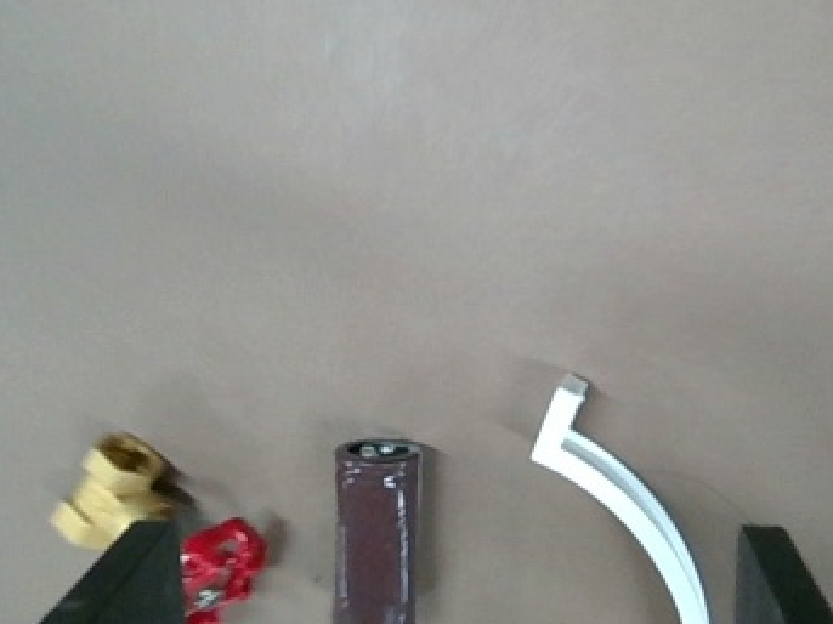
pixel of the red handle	(227, 557)
